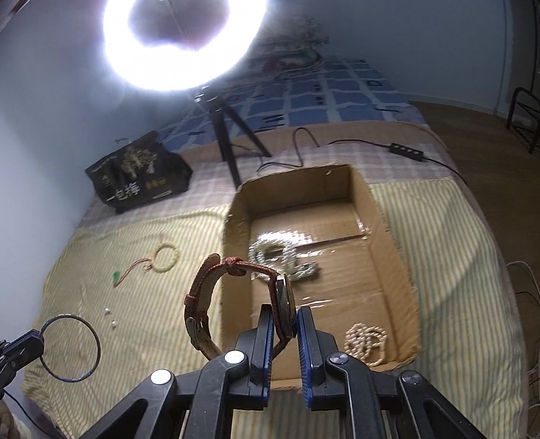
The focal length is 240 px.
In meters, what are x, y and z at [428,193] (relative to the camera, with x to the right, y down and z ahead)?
(0.248, -0.048, 0.315)

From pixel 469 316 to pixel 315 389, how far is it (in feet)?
0.84

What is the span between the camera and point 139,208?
49.8 centimetres

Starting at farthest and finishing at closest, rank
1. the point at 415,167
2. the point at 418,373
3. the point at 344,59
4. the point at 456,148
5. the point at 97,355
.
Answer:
the point at 344,59
the point at 456,148
the point at 415,167
the point at 97,355
the point at 418,373

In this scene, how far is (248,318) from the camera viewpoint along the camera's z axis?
0.25 meters

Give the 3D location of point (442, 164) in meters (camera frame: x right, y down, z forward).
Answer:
(0.321, -0.115, 0.355)

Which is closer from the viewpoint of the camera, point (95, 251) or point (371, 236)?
point (371, 236)

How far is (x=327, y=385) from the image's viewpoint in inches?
2.47

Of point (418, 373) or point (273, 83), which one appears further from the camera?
point (273, 83)

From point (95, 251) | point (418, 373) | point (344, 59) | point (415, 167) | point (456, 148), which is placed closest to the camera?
point (418, 373)

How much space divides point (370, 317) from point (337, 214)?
0.507 feet

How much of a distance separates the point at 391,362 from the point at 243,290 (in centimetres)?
18.2

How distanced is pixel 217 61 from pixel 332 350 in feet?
1.29

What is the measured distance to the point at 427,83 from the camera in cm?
120.1

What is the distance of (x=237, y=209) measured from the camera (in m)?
0.32

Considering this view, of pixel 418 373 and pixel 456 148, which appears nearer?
pixel 418 373

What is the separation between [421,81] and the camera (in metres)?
1.21

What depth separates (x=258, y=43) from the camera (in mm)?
854

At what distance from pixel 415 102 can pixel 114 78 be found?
5.741ft

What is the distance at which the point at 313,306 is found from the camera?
250 mm

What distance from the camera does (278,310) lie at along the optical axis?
4.08 inches

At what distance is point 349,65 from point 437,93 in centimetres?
78.9

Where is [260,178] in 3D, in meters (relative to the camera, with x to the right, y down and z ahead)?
(-0.013, -0.057, 0.330)
